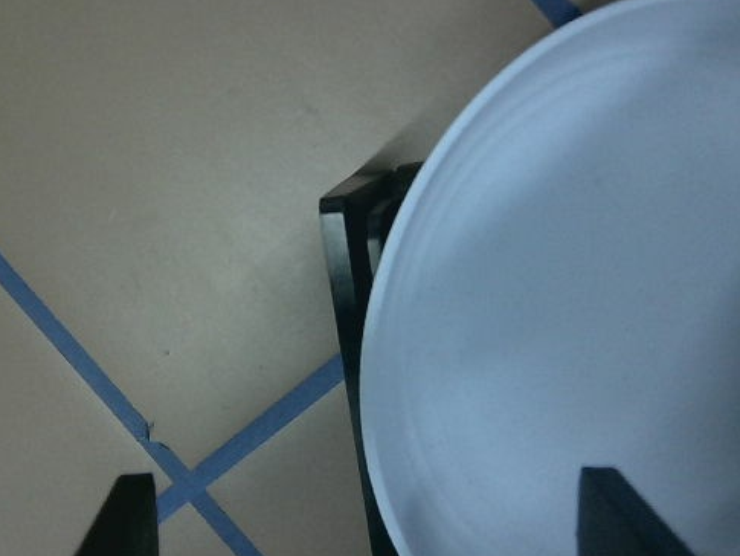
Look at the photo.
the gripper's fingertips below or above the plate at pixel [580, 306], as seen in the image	below
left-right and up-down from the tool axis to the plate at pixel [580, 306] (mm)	75 right, 26 up
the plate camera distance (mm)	228
